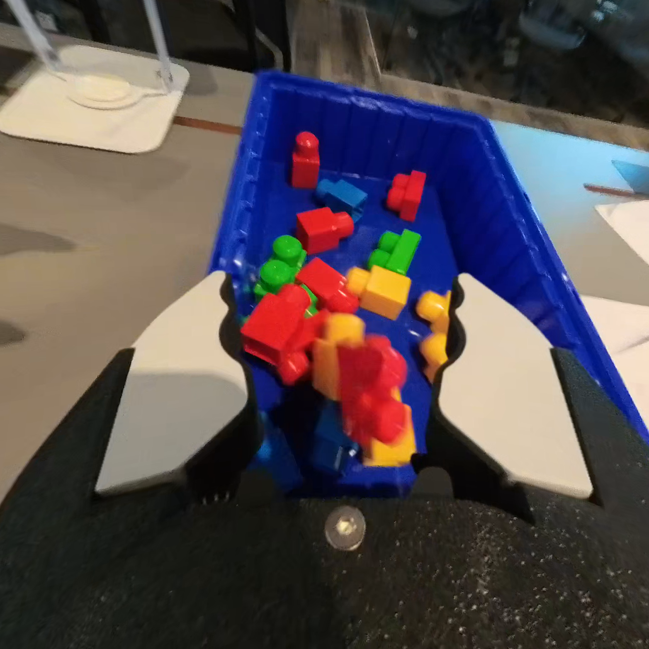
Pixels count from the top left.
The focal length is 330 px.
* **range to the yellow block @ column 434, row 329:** 32.2 cm.
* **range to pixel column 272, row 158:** 40.4 cm.
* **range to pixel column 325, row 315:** 26.6 cm.
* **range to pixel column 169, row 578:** 4.8 cm.
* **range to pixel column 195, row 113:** 44.7 cm.
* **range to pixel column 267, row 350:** 23.8 cm.
